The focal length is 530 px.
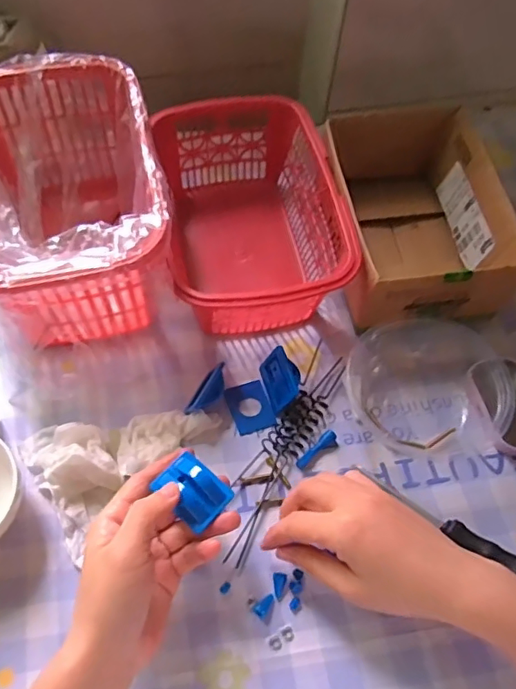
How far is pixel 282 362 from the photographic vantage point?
41.8 cm

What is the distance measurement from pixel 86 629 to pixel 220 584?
0.359 feet

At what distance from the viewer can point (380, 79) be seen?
559 mm

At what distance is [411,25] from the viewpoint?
1.732 ft

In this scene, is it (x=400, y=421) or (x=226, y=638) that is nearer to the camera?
(x=226, y=638)

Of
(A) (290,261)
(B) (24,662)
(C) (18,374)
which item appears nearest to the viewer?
(B) (24,662)

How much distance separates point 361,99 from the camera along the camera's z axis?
0.57 metres

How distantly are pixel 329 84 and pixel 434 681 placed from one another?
54.0 centimetres

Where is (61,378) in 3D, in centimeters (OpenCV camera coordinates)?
(-16.1, 2.9, 41.9)

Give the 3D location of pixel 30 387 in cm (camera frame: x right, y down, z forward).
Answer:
(-18.5, 3.5, 41.4)

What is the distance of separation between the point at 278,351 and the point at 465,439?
159 millimetres

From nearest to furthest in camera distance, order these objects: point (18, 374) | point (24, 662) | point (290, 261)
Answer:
point (24, 662), point (18, 374), point (290, 261)

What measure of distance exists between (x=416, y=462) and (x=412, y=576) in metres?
0.12

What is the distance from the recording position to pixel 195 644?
0.33m

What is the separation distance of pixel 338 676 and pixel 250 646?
0.06 m

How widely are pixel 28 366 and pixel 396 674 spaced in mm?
352

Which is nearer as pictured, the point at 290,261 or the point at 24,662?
the point at 24,662

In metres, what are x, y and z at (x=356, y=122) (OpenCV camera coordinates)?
(0.091, -0.206, 0.538)

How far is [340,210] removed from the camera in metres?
0.44

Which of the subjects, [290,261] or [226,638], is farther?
[290,261]

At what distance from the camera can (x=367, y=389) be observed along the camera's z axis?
1.413 ft

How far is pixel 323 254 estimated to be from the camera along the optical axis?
460 millimetres

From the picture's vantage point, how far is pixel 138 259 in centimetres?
35.0
